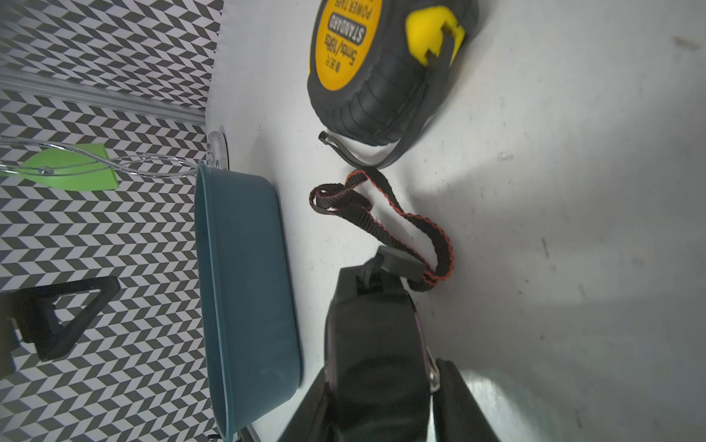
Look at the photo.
How far should you strafe to line up with the strap at 351,210 in inches?
Answer: left 0.3in
lateral offset of the dark teal storage box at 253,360 from the gripper fingers in inches?
Answer: left 3.6in
Distance of the dark teal storage box from the lens in inches?
Answer: approximately 7.7in
Along the approach axis only, how far from the fingertips to the strap at 351,210 in inches?
Answer: approximately 1.8in
